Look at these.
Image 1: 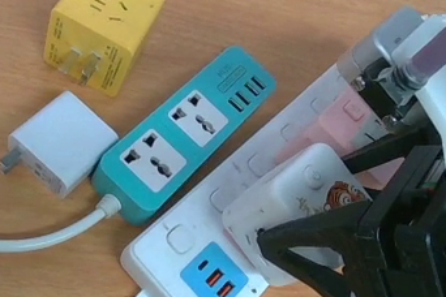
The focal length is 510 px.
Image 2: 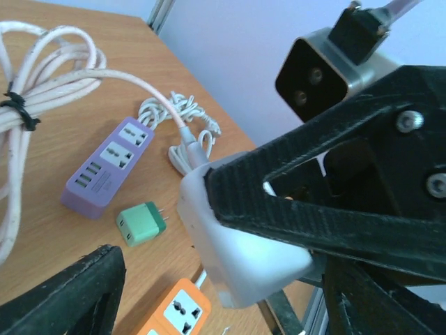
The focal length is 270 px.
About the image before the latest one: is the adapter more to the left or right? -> Left
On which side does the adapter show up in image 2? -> Left
